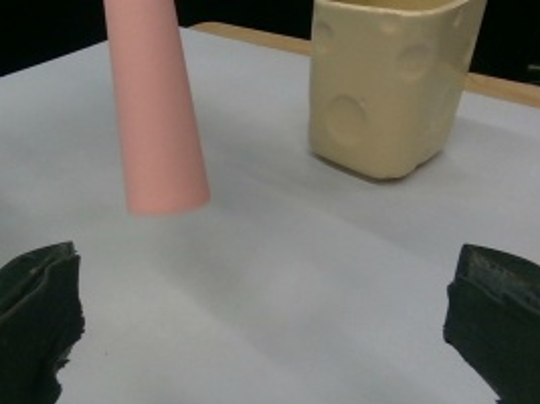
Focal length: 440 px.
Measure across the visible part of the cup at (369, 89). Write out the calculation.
True span: about 9.7 cm
Edges: (310, 89), (462, 89)
Span in the image = 462 - 310 = 152 px
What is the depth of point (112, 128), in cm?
40.3
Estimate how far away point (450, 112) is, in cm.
29.3
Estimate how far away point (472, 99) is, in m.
0.38
